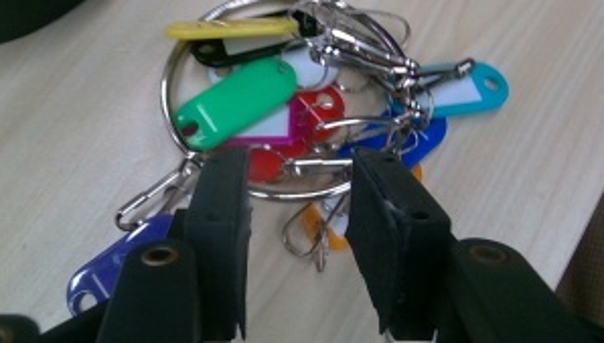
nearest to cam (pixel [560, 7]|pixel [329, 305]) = pixel [329, 305]
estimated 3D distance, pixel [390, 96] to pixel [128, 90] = 0.095 meters
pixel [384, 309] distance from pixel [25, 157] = 0.136 meters
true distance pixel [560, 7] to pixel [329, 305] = 0.151 meters
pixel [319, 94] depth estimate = 0.161 meters
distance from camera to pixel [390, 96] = 0.157 meters
